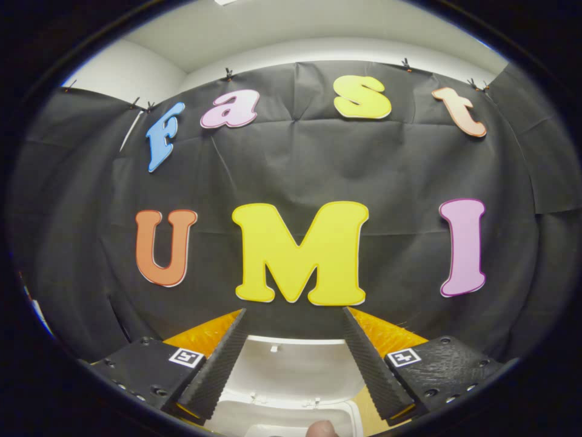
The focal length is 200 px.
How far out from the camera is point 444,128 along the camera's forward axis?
0.395m

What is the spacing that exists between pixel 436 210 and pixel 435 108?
41.5cm

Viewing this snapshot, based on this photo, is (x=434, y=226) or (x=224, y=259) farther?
(x=224, y=259)

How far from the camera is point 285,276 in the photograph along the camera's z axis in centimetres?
46.8

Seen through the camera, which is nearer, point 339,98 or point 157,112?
point 339,98

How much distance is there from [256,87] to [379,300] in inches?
36.19

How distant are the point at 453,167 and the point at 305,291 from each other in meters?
0.577

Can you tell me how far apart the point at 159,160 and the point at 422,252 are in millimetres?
976

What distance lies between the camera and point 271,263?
479mm

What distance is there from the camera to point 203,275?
51.4 centimetres

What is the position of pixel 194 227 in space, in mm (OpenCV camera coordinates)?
(-295, 30, 540)

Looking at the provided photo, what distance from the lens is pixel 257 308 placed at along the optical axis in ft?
1.556

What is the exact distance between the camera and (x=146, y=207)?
23.48 inches

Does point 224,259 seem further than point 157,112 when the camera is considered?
No

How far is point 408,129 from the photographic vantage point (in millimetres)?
447

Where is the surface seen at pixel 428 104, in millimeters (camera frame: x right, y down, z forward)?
(459, -449, 415)

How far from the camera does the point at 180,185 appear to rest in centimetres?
57.7
